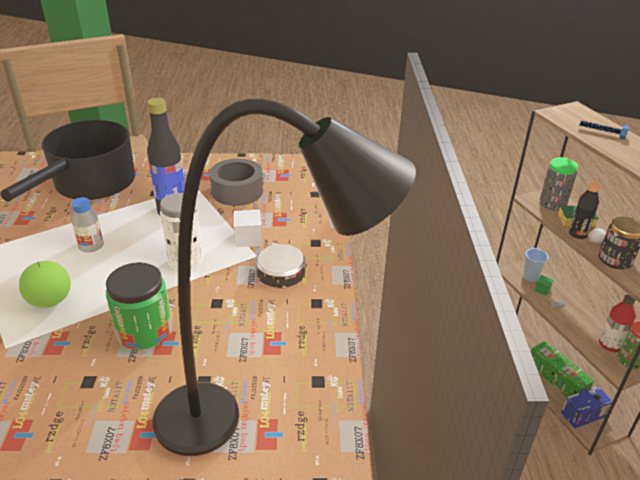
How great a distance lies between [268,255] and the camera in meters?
1.080

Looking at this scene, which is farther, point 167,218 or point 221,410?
point 167,218

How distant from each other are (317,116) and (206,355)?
2.855 m

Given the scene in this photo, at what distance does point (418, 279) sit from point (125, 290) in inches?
21.02

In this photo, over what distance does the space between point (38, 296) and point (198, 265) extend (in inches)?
10.19

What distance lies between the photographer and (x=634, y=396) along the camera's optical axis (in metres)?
2.065

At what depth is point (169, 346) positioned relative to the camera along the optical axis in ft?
3.135

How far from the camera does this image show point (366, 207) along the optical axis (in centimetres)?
57.9

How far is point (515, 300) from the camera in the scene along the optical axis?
242.5cm

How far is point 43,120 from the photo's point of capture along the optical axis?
3547 mm

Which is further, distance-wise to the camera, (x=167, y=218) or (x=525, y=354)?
(x=167, y=218)

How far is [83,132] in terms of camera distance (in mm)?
1348

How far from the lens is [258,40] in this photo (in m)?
4.295

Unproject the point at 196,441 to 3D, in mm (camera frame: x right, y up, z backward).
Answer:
(-158, -257, -803)

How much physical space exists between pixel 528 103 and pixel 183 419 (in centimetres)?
351.5

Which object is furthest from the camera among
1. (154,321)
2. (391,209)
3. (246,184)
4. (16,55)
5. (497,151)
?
(497,151)

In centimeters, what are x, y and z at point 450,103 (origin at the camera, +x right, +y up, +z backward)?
(79.3, 83.0, -382.4)

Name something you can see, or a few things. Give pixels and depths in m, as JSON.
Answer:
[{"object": "bottle", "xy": [163, 154], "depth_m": 1.136}, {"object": "block", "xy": [247, 228], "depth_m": 1.129}]
